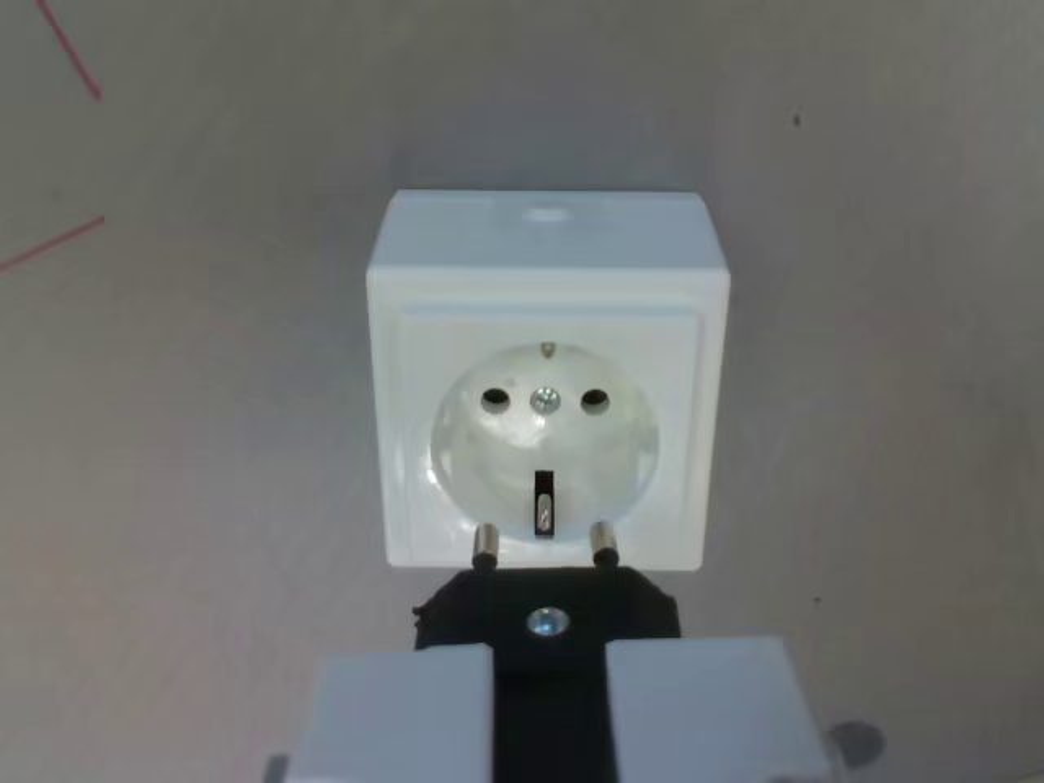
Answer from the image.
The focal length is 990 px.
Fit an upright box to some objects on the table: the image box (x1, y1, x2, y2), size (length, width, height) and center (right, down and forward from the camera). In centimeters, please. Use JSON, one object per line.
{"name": "white power socket", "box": [367, 191, 729, 569], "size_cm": [5.9, 5.8, 5.4], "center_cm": [0.4, -0.5, 19.2]}

